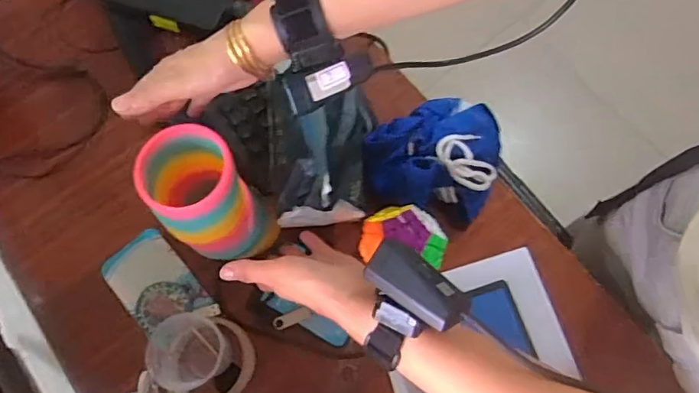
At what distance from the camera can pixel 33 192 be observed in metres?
0.610

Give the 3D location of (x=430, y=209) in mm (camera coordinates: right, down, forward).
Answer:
(92, 14, 588)

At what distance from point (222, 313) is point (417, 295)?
288mm

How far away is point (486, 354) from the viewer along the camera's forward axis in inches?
13.68

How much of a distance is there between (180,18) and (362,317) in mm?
396

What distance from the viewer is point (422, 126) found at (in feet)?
1.803

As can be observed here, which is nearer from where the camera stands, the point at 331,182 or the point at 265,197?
the point at 331,182

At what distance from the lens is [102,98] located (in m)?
0.619

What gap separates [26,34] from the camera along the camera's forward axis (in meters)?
0.655

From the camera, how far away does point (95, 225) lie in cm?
60.9

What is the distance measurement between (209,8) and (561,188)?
1594 mm

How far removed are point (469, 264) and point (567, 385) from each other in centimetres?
24.2

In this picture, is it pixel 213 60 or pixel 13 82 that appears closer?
pixel 213 60

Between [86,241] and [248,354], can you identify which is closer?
[248,354]

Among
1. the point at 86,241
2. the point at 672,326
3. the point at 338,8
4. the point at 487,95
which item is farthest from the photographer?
the point at 487,95

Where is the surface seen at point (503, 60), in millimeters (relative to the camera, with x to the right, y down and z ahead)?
(480, -423, 1628)

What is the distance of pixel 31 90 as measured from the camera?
0.644 m

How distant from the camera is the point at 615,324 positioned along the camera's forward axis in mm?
533

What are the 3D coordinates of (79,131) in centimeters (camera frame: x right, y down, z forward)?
(-32.0, -7.7, 62.0)

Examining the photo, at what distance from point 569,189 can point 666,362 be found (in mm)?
1438

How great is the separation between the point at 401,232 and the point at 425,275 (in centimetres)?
16.8

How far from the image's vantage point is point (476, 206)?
0.557 metres

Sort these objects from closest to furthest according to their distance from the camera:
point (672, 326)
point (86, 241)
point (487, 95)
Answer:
point (672, 326)
point (86, 241)
point (487, 95)
